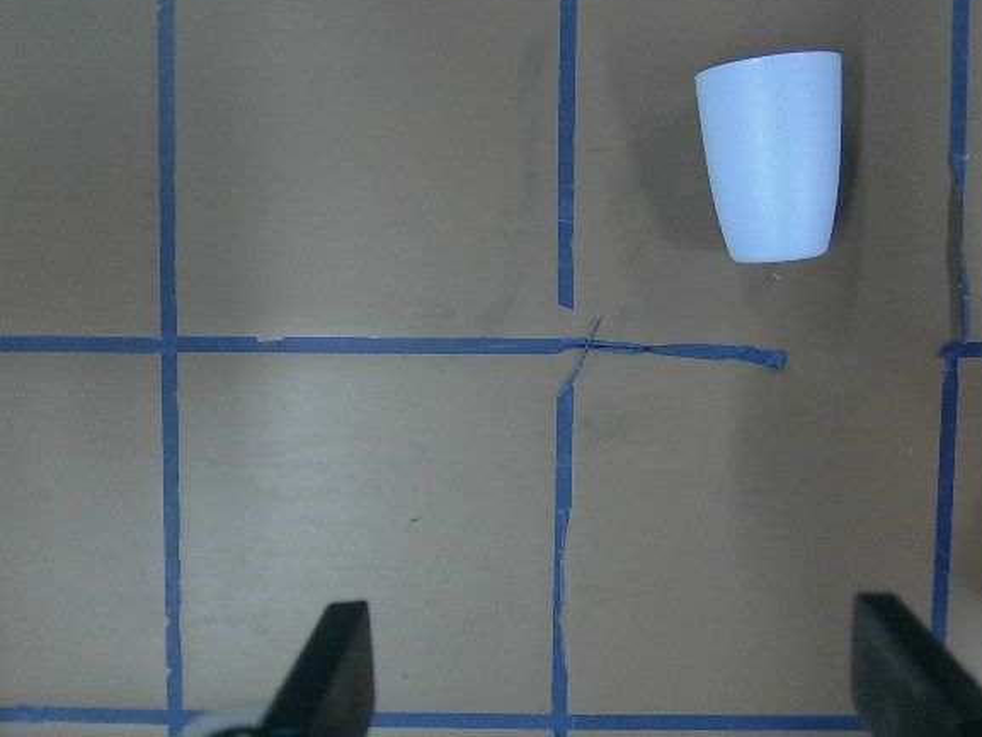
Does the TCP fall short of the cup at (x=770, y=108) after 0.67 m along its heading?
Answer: No
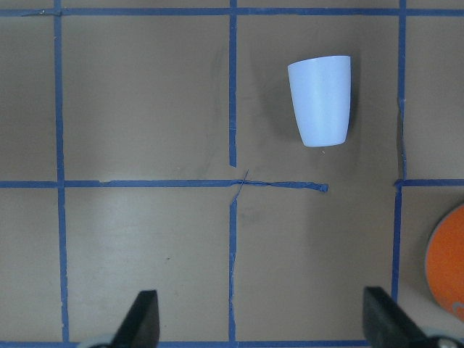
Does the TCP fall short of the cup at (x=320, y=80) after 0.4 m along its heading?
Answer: No
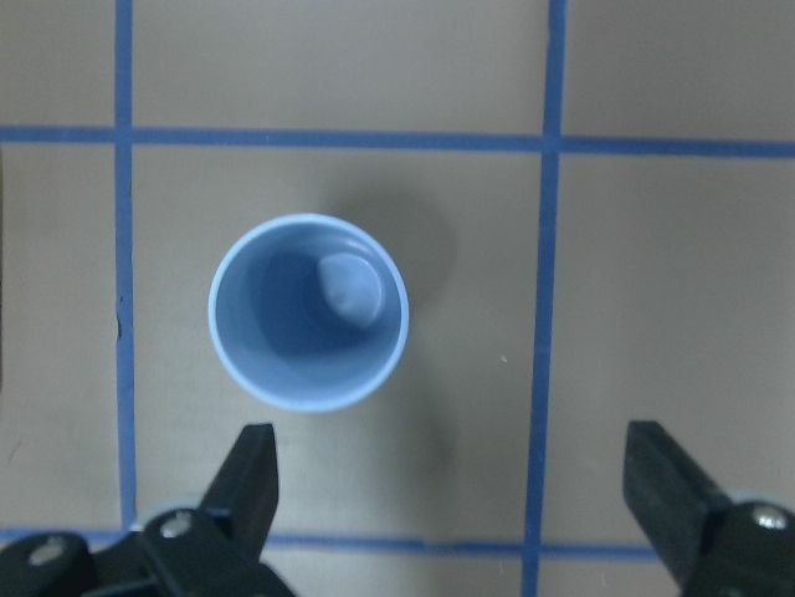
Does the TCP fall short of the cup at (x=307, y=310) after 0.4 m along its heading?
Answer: No
